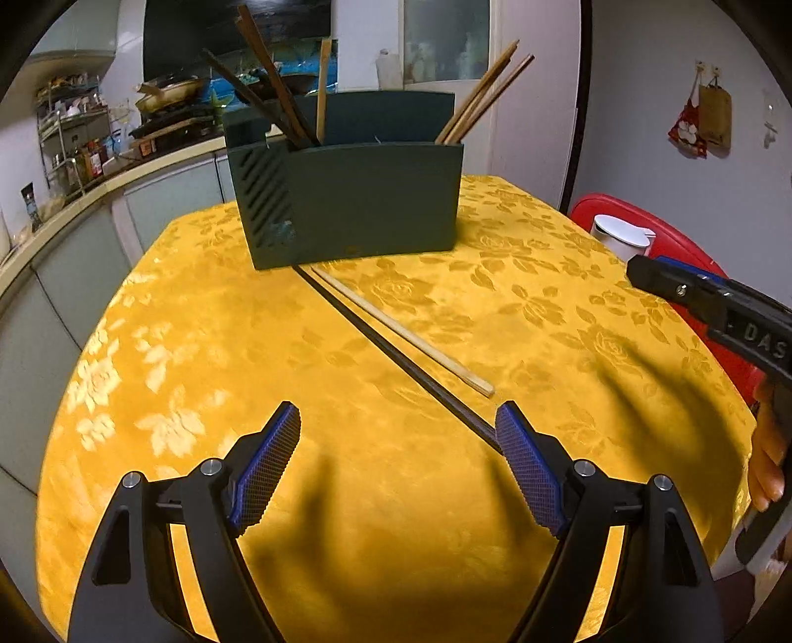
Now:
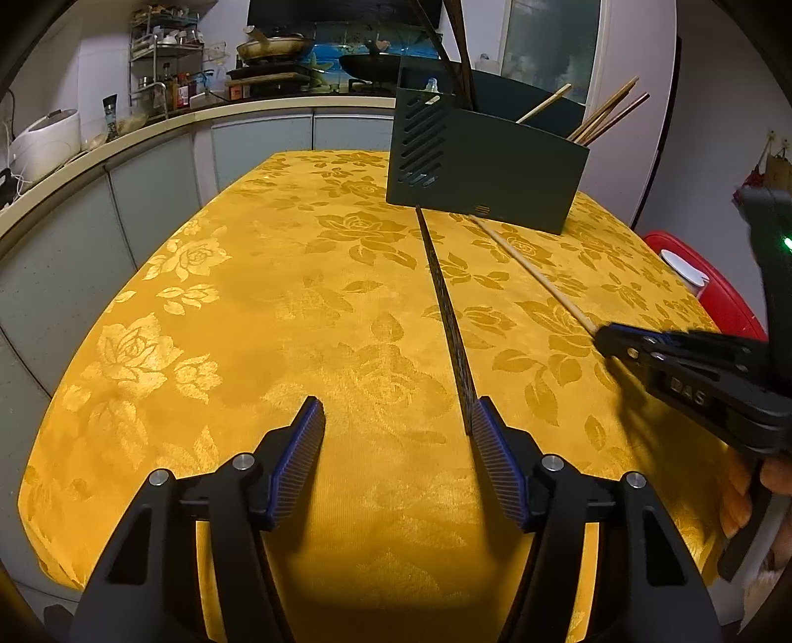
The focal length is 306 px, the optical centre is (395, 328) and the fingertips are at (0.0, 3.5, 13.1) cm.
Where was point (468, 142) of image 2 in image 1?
[314, 185]
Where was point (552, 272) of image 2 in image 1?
[429, 315]
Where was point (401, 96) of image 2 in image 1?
[233, 159]
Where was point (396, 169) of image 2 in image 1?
[251, 236]
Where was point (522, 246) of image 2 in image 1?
[396, 287]
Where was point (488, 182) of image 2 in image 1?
[349, 220]
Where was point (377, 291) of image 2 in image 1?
[228, 405]
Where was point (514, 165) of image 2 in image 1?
[372, 193]
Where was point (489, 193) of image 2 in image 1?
[357, 231]
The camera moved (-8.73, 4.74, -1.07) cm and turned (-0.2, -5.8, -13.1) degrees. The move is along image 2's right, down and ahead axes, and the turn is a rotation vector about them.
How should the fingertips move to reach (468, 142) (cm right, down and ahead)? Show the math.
Match in image 1: (314, 185)
Lens distortion: too large to triangulate
Depth by eye ≈ 25.2 cm
Right of the camera ≈ 7.1 cm
Down from the camera ≈ -18.1 cm
Offset = (right, down, depth) - fingertips = (7.1, -18.1, 25.2) - (0.0, 3.5, 13.1) = (7.1, -21.6, 12.1) cm
Between the fingers? no
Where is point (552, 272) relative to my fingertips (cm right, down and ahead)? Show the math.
Match in image 1: (429, 315)
Lens distortion: too large to triangulate
Depth by eye ≈ 24.0 cm
Right of the camera ≈ 13.8 cm
Down from the camera ≈ -4.9 cm
Offset = (right, down, depth) - fingertips = (13.8, -4.9, 24.0) - (0.0, 3.5, 13.1) = (13.8, -8.4, 10.9) cm
Between the fingers? no
